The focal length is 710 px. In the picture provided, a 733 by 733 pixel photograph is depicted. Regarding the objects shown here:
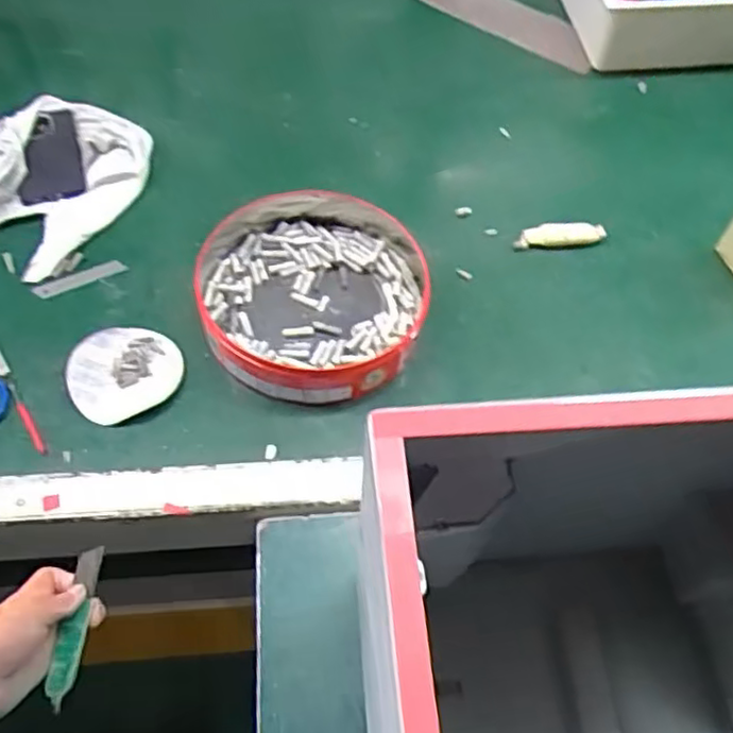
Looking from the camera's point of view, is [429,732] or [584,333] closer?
[429,732]

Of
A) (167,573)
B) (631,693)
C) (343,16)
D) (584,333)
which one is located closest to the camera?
(631,693)

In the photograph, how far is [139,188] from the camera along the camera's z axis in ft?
2.961

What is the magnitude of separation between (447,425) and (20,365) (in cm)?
55.5

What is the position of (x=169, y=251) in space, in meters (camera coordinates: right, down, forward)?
(-0.238, -0.139, 0.859)

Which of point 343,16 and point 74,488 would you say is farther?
point 343,16

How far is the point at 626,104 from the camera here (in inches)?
41.15

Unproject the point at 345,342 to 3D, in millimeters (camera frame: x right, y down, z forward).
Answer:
(-23, -27, 798)

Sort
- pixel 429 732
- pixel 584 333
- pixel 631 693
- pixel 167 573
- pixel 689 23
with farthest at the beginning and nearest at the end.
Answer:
pixel 167 573, pixel 689 23, pixel 584 333, pixel 631 693, pixel 429 732

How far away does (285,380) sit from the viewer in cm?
73.6

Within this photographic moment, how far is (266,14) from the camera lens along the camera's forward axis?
136.2 cm

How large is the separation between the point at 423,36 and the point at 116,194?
2.110 feet

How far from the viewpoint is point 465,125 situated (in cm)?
109.3

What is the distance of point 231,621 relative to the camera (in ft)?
4.195

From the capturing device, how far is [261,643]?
2.094 ft

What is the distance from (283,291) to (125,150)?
0.291 meters

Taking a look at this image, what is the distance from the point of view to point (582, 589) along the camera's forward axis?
2.159ft

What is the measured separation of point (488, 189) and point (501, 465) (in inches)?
31.70

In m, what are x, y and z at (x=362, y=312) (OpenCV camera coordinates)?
(-0.004, -0.061, 0.815)

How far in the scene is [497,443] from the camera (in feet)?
1.546

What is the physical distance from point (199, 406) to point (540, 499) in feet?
1.174

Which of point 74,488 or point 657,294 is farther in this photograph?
point 657,294

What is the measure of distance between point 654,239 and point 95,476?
69.5cm
